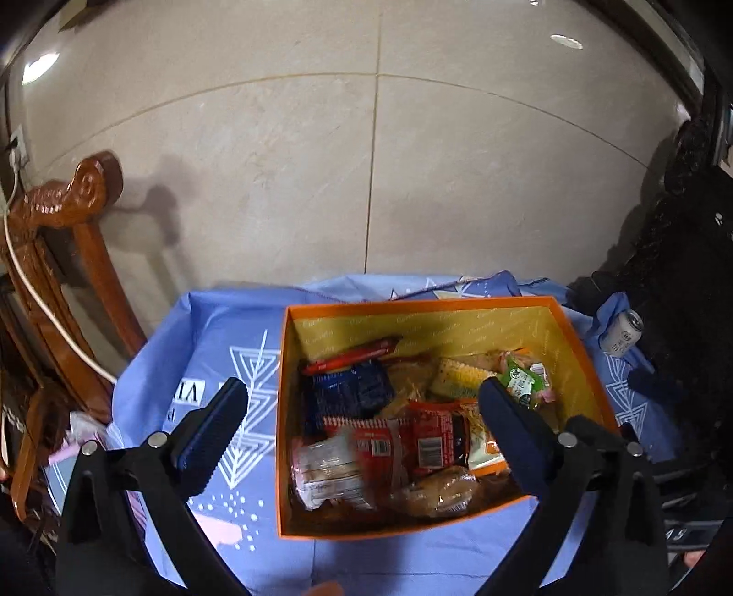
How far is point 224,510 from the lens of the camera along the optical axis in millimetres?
223

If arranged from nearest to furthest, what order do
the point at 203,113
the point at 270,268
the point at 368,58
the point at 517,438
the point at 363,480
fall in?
the point at 517,438, the point at 363,480, the point at 368,58, the point at 203,113, the point at 270,268

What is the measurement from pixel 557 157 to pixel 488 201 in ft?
0.433

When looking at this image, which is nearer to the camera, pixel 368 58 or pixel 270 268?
pixel 368 58

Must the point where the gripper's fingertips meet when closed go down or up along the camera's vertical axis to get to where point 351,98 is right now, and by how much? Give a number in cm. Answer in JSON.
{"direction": "up", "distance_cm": 25.6}

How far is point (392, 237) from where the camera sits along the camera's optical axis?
388mm

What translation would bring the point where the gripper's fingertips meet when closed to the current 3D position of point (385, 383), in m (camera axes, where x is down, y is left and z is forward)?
(0.053, -0.025, 0.167)

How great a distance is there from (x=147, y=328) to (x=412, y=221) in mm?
600

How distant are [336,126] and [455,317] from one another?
0.262m

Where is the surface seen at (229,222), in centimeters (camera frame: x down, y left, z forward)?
(-11.1, 18.4, 35.1)

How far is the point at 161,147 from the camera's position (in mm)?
254

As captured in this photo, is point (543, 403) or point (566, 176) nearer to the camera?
point (543, 403)

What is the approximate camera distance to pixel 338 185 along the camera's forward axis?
0.328 metres

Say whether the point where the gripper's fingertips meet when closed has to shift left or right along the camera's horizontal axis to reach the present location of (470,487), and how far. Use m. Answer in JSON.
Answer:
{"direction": "right", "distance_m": 0.082}

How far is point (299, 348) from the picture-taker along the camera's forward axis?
1.048 feet

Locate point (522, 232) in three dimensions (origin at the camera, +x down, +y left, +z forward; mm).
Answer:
(-109, -251, 382)

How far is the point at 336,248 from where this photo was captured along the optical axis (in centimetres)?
39.7

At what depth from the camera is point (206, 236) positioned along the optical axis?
1.191ft

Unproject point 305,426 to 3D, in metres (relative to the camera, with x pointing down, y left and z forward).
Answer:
(0.136, 0.062, 0.285)

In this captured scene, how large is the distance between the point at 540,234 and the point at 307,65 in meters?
0.410

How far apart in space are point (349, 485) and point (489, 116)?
1.319ft

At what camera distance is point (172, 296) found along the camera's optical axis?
1.454 ft

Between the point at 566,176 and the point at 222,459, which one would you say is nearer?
the point at 222,459

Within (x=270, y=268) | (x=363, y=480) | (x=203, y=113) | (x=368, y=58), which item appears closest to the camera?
(x=363, y=480)

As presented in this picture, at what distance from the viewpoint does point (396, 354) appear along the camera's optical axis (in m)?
0.358

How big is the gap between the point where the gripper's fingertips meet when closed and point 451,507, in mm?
141

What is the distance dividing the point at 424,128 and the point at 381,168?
7.3cm
